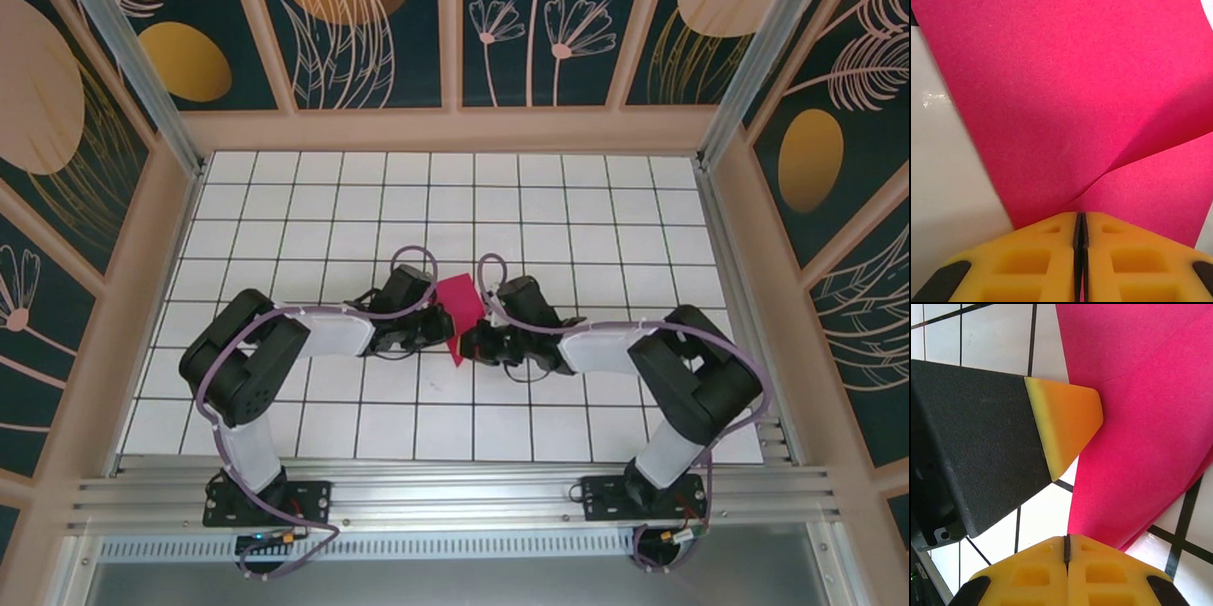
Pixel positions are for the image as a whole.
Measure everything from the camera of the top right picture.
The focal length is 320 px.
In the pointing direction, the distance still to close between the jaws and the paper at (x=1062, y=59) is 0.016 m.
